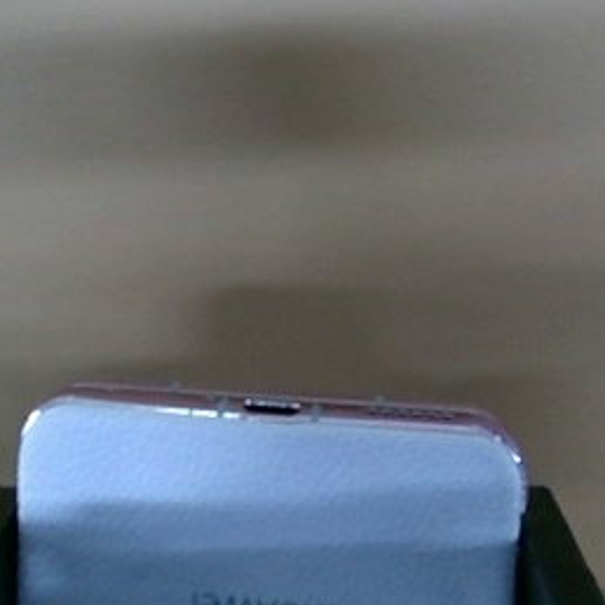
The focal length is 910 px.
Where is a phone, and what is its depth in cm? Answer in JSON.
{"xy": [242, 561], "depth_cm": 13.1}
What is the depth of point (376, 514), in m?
0.131
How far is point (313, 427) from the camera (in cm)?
13.1
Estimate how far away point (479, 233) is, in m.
0.207
